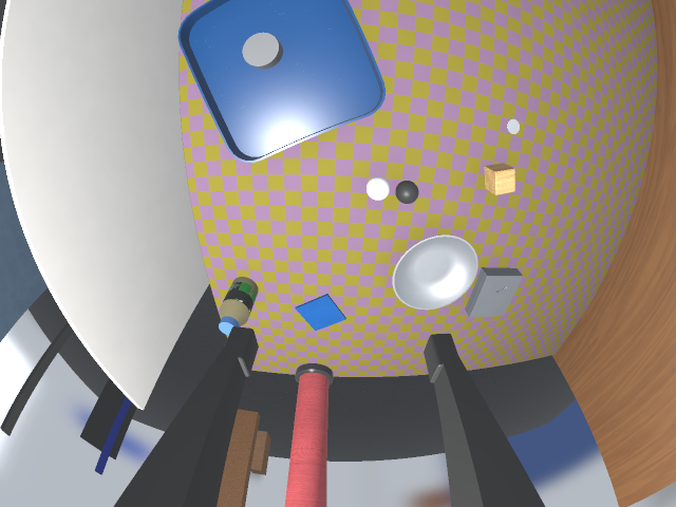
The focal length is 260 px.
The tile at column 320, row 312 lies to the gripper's left.
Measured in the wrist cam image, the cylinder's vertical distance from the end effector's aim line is 17.7 cm up.
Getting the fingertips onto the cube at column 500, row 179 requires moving 21.4 cm right, 2.5 cm up and 24.7 cm forward.
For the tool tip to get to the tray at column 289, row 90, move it 7.2 cm left, 12.5 cm up and 27.0 cm forward.
